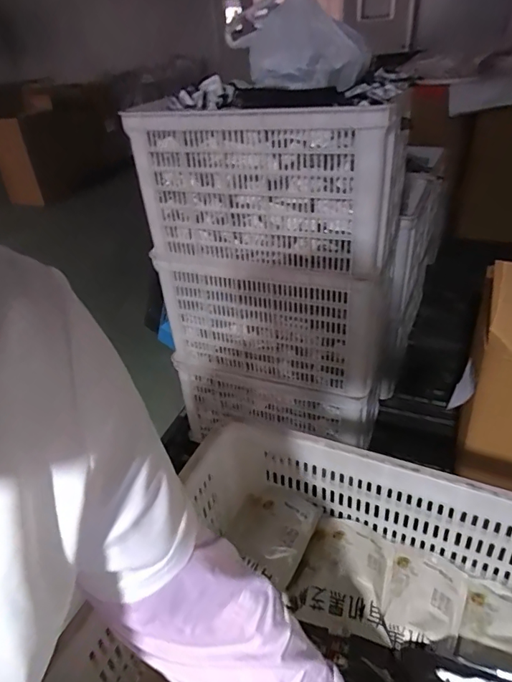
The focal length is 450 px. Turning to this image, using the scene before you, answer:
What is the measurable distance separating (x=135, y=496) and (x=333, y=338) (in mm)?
905

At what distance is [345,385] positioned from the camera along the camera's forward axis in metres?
1.19

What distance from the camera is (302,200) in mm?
946

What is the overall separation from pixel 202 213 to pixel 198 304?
0.857ft

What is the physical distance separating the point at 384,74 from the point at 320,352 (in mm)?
641

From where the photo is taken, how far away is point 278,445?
0.69 m

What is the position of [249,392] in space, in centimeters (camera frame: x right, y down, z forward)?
(-1.8, 14.7, 132.4)

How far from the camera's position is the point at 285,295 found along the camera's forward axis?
1102mm

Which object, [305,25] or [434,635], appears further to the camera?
[305,25]

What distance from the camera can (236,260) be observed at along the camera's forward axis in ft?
3.61

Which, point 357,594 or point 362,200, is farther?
point 362,200

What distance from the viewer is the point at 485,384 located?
1014 millimetres

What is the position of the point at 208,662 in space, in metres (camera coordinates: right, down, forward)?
(-0.034, 0.224, 0.327)

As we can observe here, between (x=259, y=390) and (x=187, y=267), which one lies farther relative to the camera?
(x=259, y=390)

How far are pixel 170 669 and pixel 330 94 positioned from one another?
2.894ft

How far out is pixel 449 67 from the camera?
74.18 inches

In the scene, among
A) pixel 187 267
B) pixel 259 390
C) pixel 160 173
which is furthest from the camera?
pixel 259 390

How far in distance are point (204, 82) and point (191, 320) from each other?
0.60m

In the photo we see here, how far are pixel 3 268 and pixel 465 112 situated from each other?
2.31 meters

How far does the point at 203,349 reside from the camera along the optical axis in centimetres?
130.7

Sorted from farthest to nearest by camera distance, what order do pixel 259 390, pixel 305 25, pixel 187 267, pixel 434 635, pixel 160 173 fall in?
1. pixel 259 390
2. pixel 187 267
3. pixel 160 173
4. pixel 305 25
5. pixel 434 635

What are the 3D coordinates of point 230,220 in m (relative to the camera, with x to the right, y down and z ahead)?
(-0.059, -0.282, 1.041)

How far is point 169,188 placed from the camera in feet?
3.45
